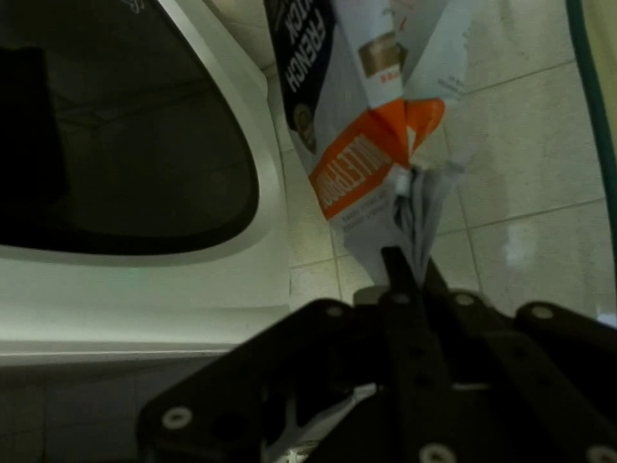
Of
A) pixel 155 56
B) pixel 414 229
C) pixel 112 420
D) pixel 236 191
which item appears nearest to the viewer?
pixel 414 229

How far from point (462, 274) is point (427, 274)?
222 millimetres

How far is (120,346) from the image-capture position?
204 mm

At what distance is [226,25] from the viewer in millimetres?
386

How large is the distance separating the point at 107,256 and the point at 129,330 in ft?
0.105

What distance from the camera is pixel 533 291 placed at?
12.95 inches

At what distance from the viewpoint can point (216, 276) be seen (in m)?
0.264

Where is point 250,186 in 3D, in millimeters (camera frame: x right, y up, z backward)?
(-42, 33, -345)

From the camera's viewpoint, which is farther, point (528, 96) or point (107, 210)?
point (528, 96)

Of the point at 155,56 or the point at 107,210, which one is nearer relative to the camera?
the point at 107,210

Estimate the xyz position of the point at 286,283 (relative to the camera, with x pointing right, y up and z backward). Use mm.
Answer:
(-17, -40, -356)

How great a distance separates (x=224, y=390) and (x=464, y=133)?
0.326 metres

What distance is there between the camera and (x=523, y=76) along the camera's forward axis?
354mm

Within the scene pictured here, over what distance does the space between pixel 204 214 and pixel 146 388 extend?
23.9 cm

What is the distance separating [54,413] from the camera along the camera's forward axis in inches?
18.85

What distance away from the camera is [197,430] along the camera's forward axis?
3.27 inches

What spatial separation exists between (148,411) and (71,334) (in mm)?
100

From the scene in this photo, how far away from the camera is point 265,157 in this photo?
37.9 centimetres

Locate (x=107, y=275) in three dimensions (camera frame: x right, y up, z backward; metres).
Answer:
(-0.080, -0.017, -0.188)

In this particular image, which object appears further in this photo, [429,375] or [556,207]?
[556,207]

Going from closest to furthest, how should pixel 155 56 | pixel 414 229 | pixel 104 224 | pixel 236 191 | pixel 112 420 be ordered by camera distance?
pixel 414 229 → pixel 104 224 → pixel 155 56 → pixel 236 191 → pixel 112 420

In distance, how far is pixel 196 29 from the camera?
1.046 feet

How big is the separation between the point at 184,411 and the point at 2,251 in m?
0.101
